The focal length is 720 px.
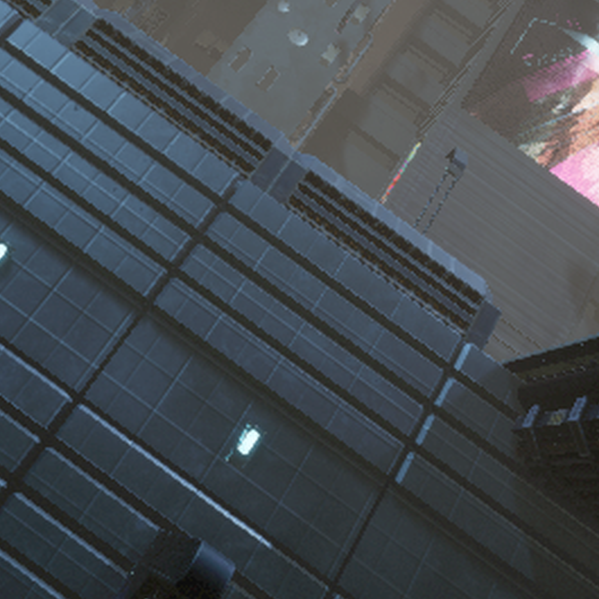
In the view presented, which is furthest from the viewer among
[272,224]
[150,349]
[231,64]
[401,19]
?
[401,19]

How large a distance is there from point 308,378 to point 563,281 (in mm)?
20346

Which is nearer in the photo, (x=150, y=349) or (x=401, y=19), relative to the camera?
(x=150, y=349)

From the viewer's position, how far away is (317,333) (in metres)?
15.3

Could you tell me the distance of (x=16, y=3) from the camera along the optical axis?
15.5 m

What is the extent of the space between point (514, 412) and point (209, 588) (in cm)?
891

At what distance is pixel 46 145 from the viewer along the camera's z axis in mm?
14217

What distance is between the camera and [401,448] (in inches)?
603

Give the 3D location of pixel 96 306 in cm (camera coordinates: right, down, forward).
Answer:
(-411, 12, 1398)

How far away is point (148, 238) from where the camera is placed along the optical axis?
14.5 m

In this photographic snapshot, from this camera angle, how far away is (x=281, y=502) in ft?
47.1

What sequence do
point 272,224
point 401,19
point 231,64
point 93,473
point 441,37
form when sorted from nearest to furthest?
point 93,473, point 272,224, point 231,64, point 441,37, point 401,19

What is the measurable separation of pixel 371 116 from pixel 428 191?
19.5 ft

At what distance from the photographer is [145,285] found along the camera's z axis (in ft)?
46.7

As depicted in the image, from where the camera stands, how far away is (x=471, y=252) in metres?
31.0

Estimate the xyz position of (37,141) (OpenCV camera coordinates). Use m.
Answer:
(-5.48, -3.29, 14.17)

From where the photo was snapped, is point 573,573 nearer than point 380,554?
No

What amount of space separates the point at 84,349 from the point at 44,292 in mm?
1386

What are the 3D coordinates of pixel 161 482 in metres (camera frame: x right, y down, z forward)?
(-2.65, 3.38, 13.40)

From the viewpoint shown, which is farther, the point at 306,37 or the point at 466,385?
the point at 306,37

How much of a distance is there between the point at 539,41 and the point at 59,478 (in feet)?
183

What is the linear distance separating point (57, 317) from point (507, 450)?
31.8 feet

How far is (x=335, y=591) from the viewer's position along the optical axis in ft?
47.7
